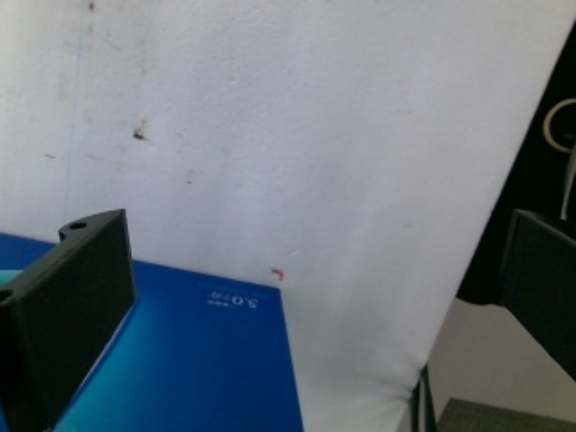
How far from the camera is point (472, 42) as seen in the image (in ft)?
0.82

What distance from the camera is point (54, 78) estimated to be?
0.23 metres

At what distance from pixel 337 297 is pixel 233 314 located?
0.09 m

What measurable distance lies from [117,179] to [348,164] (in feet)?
0.50

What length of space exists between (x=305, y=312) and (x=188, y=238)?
106 mm

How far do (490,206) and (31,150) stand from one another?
0.32m

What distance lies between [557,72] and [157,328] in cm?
39.4

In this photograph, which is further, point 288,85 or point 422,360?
point 422,360

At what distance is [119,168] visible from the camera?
0.25 m

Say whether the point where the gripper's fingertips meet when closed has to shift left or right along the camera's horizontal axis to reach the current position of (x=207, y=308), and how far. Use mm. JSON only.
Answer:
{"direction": "left", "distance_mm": 57}

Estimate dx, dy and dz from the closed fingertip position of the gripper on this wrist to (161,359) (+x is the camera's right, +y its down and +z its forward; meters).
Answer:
(-0.069, 0.062, 0.075)

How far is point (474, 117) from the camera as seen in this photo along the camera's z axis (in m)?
0.27

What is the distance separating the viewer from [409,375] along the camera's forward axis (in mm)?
335

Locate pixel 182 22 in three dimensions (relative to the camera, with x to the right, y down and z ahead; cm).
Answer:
(-6.2, -11.4, 22.8)

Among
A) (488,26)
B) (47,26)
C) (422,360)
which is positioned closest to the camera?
(47,26)

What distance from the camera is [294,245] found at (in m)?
0.28

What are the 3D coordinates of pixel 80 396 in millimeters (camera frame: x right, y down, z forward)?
(-85, 74, 156)

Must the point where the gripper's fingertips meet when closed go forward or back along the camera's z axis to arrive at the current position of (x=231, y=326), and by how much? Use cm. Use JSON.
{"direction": "forward", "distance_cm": 11.5}

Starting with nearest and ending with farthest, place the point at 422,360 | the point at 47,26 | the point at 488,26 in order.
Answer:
the point at 47,26 → the point at 488,26 → the point at 422,360

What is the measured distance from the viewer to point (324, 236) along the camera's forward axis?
0.931ft

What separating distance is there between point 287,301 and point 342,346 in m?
0.06

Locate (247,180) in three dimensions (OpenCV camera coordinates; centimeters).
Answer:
(-2.7, -2.4, 26.4)

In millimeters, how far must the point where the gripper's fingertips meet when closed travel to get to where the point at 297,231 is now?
166

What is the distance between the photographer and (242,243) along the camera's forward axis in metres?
0.28

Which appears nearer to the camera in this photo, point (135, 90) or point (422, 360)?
point (135, 90)

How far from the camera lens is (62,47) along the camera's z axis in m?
0.23

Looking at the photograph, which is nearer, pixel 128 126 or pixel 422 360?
pixel 128 126
